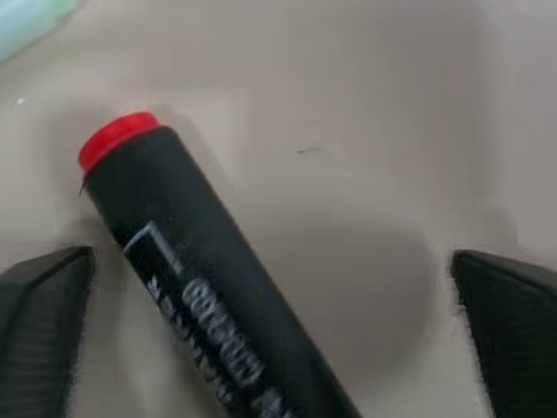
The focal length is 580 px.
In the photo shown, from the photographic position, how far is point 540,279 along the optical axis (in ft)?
0.264

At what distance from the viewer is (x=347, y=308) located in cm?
10.3

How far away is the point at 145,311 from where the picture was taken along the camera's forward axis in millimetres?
100

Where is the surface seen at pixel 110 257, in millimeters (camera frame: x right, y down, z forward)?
(-30, 9, 101)

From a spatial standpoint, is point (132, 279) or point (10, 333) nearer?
point (10, 333)

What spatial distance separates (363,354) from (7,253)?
0.065m

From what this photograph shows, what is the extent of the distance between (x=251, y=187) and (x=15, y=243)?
0.142 feet

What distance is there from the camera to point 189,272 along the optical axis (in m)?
0.089

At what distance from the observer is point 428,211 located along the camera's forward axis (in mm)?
109

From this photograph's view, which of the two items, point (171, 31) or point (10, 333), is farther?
point (171, 31)

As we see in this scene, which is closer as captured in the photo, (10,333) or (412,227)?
(10,333)

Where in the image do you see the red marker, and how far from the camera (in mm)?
(209, 306), 88 mm

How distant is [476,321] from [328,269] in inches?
1.04

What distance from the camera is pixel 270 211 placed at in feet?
0.348

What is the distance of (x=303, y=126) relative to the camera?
11.1 cm

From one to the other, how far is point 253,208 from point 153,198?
0.022 metres

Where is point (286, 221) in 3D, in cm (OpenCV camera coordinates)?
(0.1, 0.2, 10.6)

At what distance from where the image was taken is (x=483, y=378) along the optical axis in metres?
0.088
